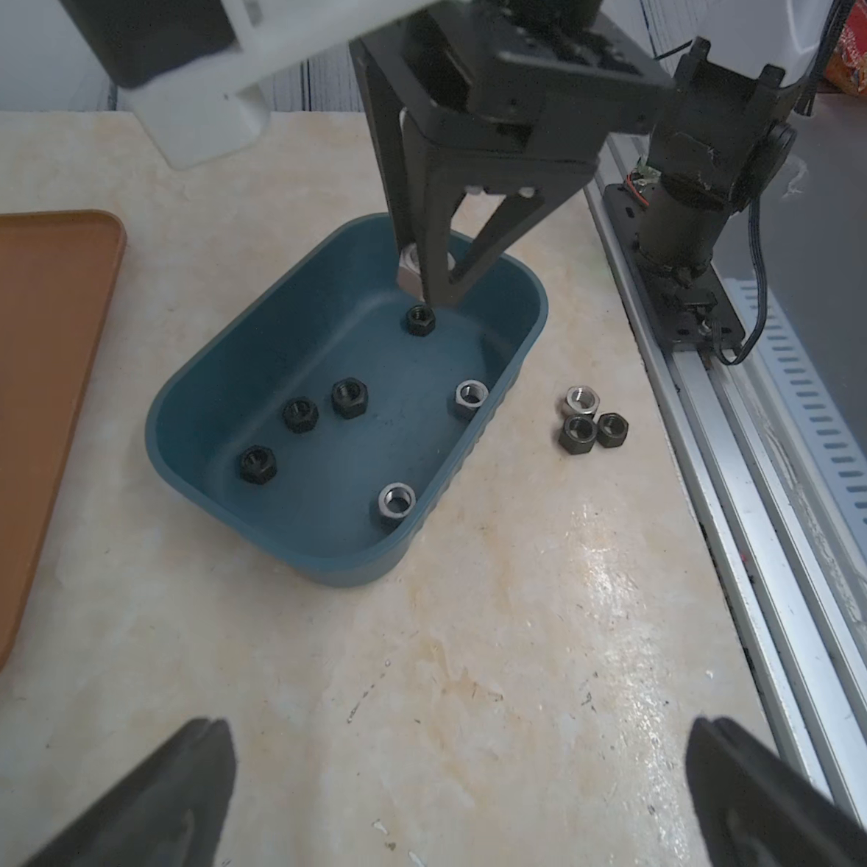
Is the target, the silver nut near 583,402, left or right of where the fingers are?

Right.

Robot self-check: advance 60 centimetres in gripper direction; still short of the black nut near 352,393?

Nope.

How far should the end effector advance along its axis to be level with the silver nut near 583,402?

27.1 centimetres.

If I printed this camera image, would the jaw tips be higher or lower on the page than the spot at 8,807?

Higher.

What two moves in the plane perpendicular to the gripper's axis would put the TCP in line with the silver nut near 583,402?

Right by 10.0 centimetres, then down by 4.4 centimetres.

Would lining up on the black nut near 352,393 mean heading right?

Nope.

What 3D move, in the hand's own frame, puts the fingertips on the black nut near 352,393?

Left by 6.5 centimetres, then down by 3.5 centimetres, then forward by 26.6 centimetres.

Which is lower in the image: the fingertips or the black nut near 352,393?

The fingertips.

